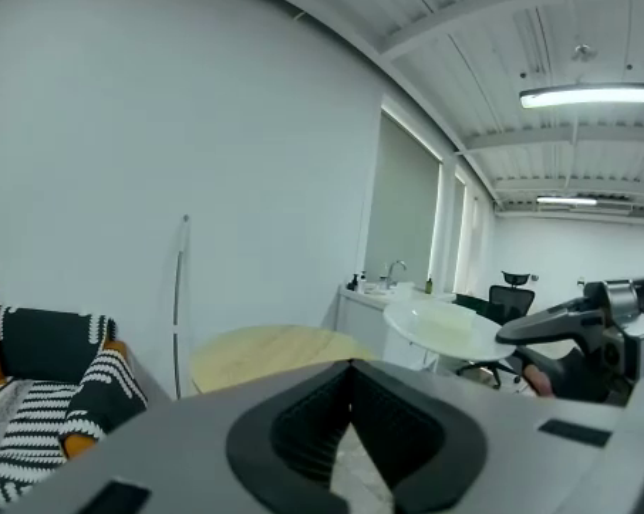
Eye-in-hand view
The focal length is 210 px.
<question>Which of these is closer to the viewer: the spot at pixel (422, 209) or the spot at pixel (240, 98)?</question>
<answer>the spot at pixel (240, 98)</answer>
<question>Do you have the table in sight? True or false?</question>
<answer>true</answer>
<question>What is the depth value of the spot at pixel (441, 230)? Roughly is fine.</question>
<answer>about 2.5 m</answer>
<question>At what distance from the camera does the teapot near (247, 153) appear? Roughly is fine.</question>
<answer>I don't see the teapot anywhere in the frame.</answer>
